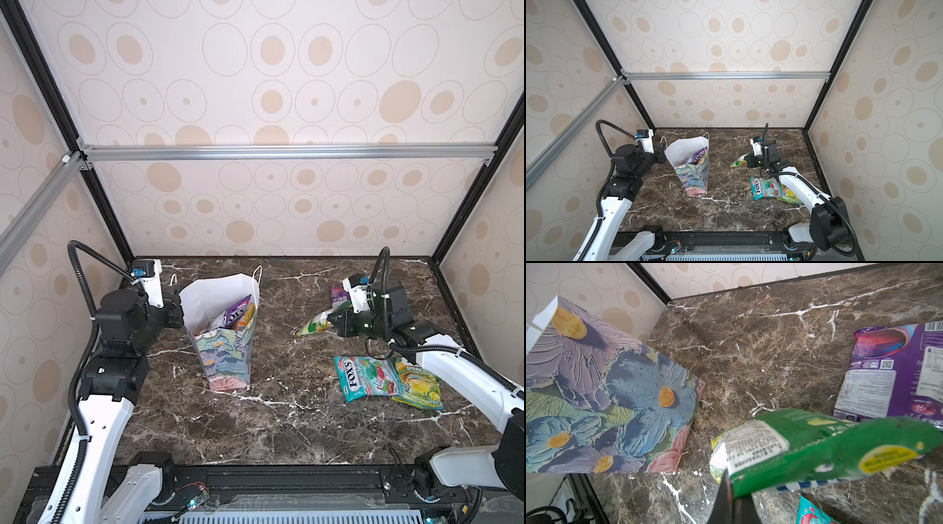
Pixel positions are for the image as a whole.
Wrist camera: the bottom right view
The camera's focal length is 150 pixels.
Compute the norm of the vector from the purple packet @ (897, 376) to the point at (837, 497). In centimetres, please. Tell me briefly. It's about 16.9 centimetres.
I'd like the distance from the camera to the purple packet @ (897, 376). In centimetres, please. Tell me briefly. Close to 18.6 centimetres.
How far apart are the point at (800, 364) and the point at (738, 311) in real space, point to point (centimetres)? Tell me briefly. Looks like 24.8 centimetres.
